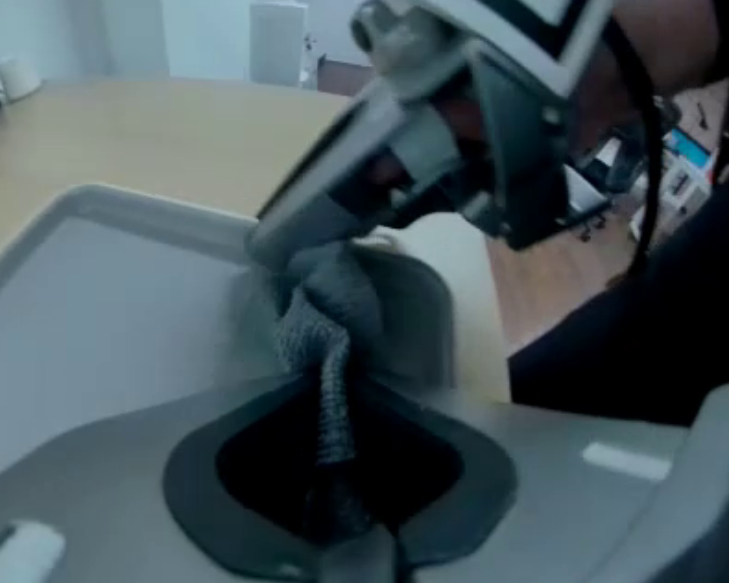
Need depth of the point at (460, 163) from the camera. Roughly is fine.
Roughly 10 cm from the viewpoint.
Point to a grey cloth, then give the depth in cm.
(329, 327), 12 cm
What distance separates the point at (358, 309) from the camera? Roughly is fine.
Approximately 13 cm.
